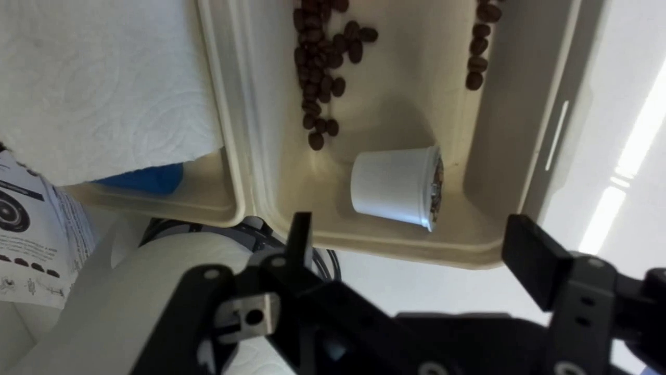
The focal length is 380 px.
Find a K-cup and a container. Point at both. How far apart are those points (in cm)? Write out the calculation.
K-cup: pixel (389, 185), depth: about 20.7 cm
Container: pixel (410, 254), depth: about 22.1 cm
Difference across the image: about 4.2 cm
Depth difference = 22.1 - 20.7 = 1.4 cm
Total distance = sqrt(difference across the image^2 + depth difference^2) = sqrt(4.2^2 + 1.4^2) = 4.4 cm
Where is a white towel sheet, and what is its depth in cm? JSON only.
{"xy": [99, 88], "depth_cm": 17.3}
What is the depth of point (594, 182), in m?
0.23
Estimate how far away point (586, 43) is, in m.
0.15
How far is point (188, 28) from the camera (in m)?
0.18
